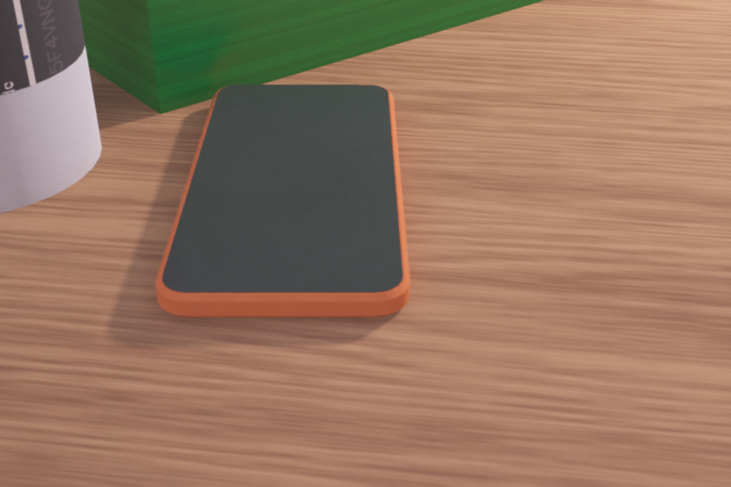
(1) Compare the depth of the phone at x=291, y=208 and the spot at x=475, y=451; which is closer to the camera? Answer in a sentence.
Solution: Between the phone at x=291, y=208 and the spot at x=475, y=451, the lens is nearest to the spot at x=475, y=451.
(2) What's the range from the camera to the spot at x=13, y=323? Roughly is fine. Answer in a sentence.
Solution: From where the picture was taken, the spot at x=13, y=323 is about 255mm away.
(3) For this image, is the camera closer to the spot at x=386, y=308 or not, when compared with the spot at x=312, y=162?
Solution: yes
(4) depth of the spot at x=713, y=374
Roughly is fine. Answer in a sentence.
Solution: In this image, the depth of the spot at x=713, y=374 is roughly 240mm.
